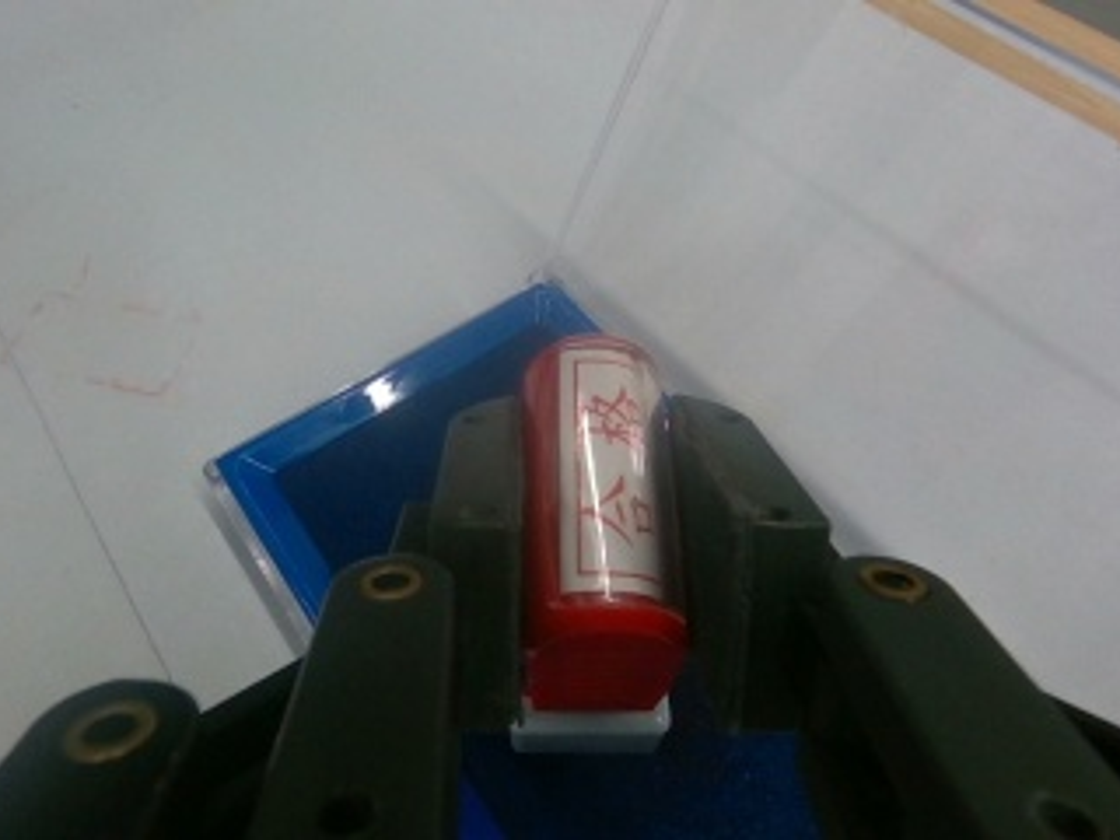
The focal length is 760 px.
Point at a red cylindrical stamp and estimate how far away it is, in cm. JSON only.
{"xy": [603, 621], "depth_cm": 8.3}
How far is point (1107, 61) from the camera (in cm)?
29.1
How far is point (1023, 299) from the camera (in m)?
0.198
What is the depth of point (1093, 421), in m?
0.177
